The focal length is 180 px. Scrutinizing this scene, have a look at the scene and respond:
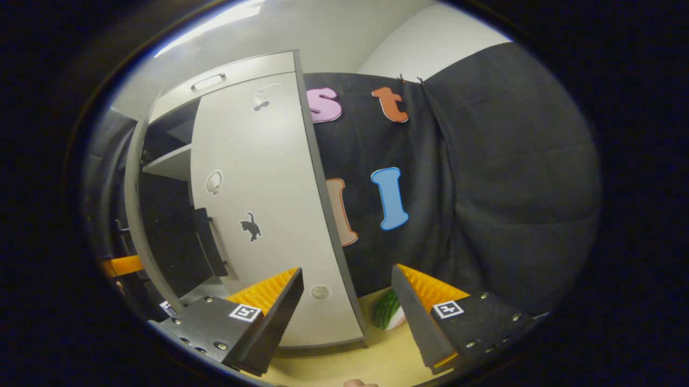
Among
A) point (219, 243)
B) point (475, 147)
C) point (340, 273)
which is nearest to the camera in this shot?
point (219, 243)

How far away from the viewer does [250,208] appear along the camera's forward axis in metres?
0.272

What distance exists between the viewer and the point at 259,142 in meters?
0.279

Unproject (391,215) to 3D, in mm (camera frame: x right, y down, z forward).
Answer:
(223, 101, 813)

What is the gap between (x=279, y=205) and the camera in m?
0.290

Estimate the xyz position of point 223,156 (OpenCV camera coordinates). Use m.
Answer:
(-0.229, -0.087, 0.257)

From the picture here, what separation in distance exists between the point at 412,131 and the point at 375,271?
863 mm

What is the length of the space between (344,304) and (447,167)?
91.0cm

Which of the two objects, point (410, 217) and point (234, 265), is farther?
point (410, 217)

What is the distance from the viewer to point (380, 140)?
2.533 feet

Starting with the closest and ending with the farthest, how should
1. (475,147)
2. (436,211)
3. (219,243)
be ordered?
(219,243)
(475,147)
(436,211)

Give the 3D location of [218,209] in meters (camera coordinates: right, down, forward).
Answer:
(-0.231, 0.026, 0.250)

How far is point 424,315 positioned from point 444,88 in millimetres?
1123

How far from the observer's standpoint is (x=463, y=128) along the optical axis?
676 millimetres

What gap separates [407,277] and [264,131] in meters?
0.342

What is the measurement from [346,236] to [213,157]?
0.641 metres

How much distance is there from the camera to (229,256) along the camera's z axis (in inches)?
9.90

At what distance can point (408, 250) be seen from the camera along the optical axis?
848 mm

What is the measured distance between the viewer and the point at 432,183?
83.1 centimetres

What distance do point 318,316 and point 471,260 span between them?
3.179ft

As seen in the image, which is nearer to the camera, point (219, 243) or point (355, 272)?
point (219, 243)

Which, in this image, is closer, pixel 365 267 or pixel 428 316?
pixel 428 316

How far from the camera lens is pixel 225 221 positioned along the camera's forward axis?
0.834 ft
